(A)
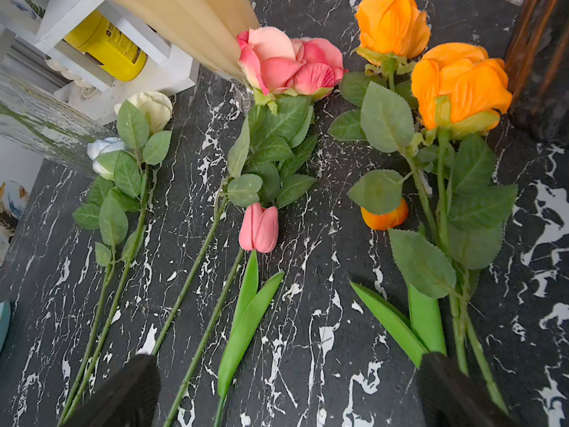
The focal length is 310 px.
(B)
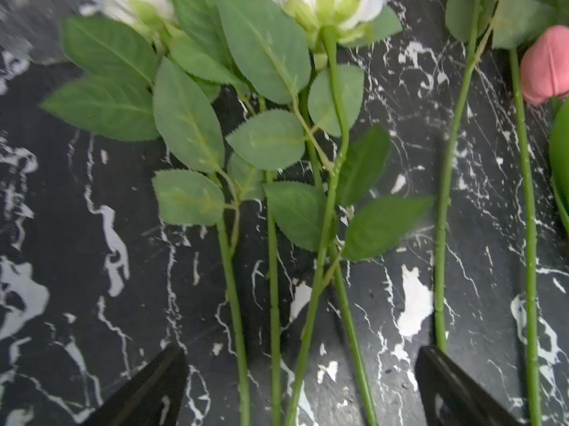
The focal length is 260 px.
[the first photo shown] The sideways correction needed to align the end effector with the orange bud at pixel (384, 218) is 69mm right.
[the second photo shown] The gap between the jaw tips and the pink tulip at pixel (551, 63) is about 237mm.
